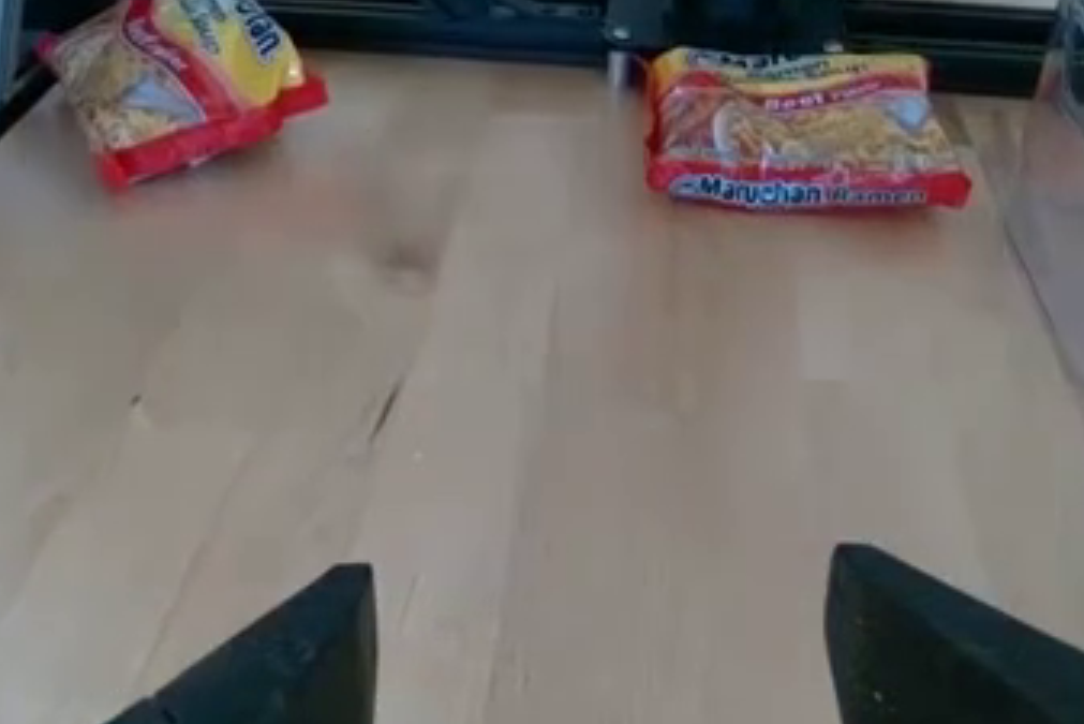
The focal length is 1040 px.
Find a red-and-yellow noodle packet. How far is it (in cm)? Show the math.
Position in the image: (805, 133)
Endpoints: (652, 127), (948, 136)
Size in the image = √((948 - 652)² + (136 - 127)²) = 296 px
Physical size ≈ 12.7 cm
Depth = focal length · physical size / size in the image = 1040 · 12.7 / 296 = 44.6 cm
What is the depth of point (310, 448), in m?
0.345
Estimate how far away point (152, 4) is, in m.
0.492
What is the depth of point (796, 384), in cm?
37.0
